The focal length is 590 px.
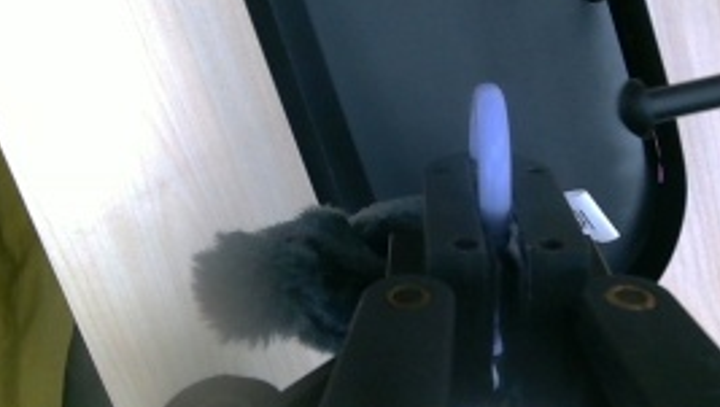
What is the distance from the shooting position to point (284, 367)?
31.3 cm

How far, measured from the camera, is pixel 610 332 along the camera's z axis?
0.063m

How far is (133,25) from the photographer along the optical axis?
281 mm

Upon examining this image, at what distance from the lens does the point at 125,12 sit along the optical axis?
280mm

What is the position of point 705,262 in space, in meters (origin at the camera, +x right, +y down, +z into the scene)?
(0.168, 0.029, 0.268)

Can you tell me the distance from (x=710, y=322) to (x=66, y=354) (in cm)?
37.5

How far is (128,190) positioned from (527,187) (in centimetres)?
24.6

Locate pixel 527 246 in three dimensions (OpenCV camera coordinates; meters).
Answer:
(0.023, 0.006, 0.078)

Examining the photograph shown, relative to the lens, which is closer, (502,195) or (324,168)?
(502,195)

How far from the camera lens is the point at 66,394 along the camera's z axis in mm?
412

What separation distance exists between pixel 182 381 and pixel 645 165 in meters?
0.258

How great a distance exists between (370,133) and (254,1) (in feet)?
0.258

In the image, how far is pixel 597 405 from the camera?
0.070 m

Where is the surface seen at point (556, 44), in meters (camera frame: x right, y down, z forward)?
(0.088, -0.071, 0.250)

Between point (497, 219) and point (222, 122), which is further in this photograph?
point (222, 122)

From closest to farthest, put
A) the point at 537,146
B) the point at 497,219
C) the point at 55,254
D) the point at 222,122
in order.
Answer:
the point at 497,219 → the point at 537,146 → the point at 222,122 → the point at 55,254

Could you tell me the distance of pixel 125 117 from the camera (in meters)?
0.292

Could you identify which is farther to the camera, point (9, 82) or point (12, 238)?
point (12, 238)

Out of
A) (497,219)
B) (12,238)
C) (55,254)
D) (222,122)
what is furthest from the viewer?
(12,238)

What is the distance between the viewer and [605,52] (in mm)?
247

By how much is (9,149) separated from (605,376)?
315mm

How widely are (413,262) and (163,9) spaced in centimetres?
23.3

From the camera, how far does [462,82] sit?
0.859 ft
